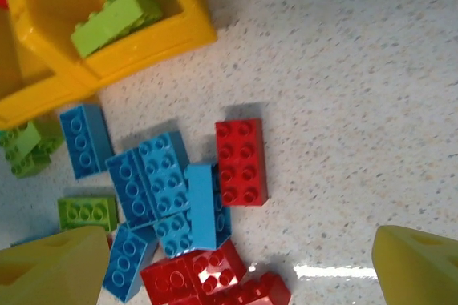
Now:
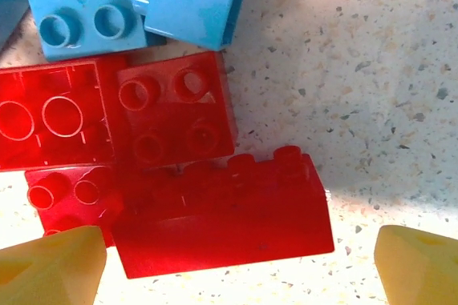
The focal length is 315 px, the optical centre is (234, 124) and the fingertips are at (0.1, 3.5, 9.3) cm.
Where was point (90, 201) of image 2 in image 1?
out of view
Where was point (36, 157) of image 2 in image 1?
[171, 297]
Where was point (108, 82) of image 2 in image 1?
[189, 263]
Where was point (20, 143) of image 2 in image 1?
[165, 292]
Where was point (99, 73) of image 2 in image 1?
[185, 261]
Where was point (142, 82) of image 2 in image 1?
[198, 263]
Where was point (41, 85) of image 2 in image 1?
[168, 269]
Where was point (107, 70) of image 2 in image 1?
[188, 259]
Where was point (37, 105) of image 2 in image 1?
[168, 277]
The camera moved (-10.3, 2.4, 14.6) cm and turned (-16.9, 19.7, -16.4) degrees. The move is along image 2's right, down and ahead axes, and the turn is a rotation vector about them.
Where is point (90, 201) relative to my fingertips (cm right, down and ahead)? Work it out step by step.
Match in image 1: out of view, so can't triangulate
Estimated depth: about 10.0 cm
Right of the camera = (x - centre x) * depth / focal length = (90 - 234) * 10.0 / 315 = -4.6 cm
Down from the camera = (y - centre y) * depth / focal length = (201 - 124) * 10.0 / 315 = 2.4 cm
From the fingertips = (right, down, depth) - fingertips = (-4.6, 2.4, 10.0) - (0.1, 3.5, 9.3) = (-4.7, -1.1, 0.7) cm
Would closing now pinch that exact spot? maybe
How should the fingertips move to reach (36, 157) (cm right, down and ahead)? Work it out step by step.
Match in image 1: (171, 297)
Lens distortion: small, but the point shifts too little to triangulate reliably
Estimated depth: about 9.9 cm
Right of the camera = (x - centre x) * depth / focal length = (36 - 234) * 9.9 / 315 = -6.2 cm
Down from the camera = (y - centre y) * depth / focal length = (157 - 124) * 9.9 / 315 = 1.0 cm
From the fingertips = (right, down, depth) - fingertips = (-6.2, 1.0, 9.9) - (0.1, 3.5, 9.3) = (-6.3, -2.5, 0.6) cm
Would closing now pinch that exact spot? no
